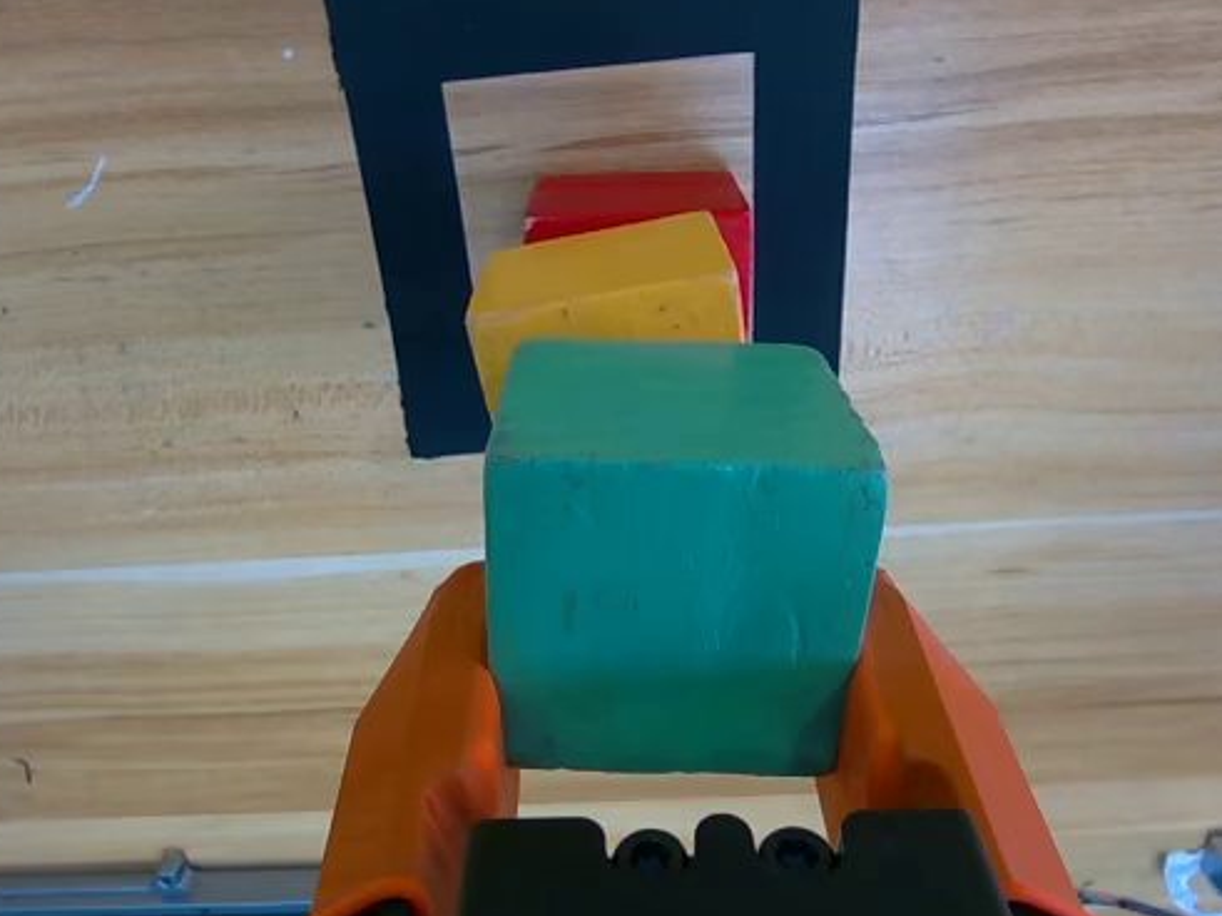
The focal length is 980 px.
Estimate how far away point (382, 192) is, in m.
0.207
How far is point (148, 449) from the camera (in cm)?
23.9
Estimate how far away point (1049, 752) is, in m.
0.282
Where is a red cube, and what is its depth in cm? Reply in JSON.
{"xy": [645, 195], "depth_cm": 18.6}
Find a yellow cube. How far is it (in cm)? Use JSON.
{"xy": [615, 307], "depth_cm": 13.8}
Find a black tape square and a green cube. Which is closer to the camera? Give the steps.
Black tape square: pixel (379, 205), depth ≈ 20.8 cm
Green cube: pixel (685, 558), depth ≈ 10.1 cm
Depths: 10.1 < 20.8
Answer: green cube
